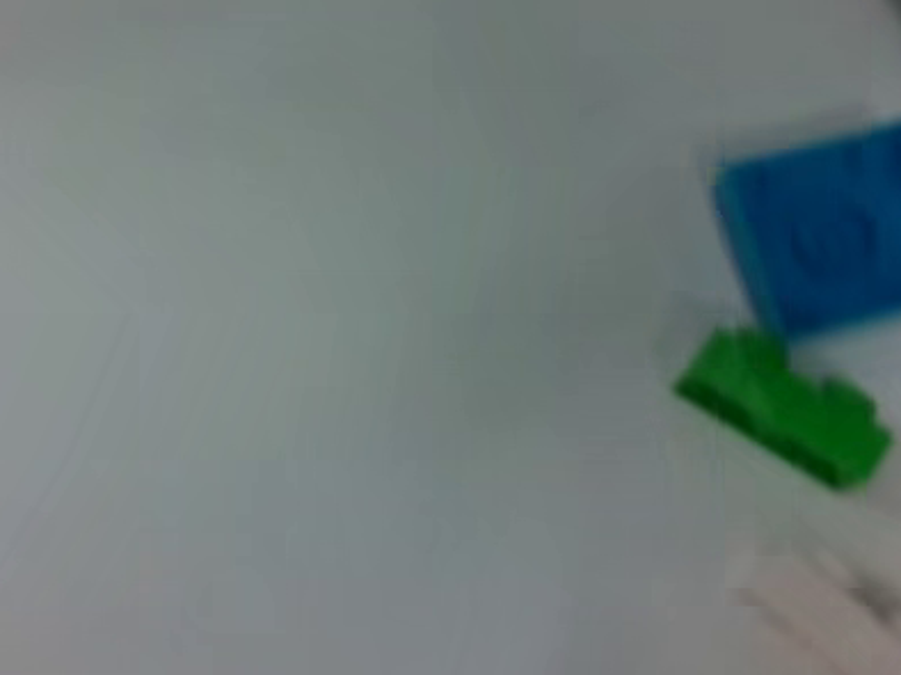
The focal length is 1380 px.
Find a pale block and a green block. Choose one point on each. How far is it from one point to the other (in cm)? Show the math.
Pale block: pixel (847, 623), depth ≈ 22.2 cm
Green block: pixel (787, 406), depth ≈ 22.1 cm
Difference across the image ≈ 3.6 cm
Depth difference = 22.2 - 22.1 = 0.1 cm
Straight-line distance = sqrt(difference across the image^2 + depth difference^2) = sqrt(3.6^2 + 0.1^2) = 3.6 cm
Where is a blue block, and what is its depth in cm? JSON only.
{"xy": [840, 234], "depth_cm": 23.5}
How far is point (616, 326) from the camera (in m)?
0.243
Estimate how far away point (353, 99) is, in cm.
25.9
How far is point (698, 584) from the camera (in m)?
0.230
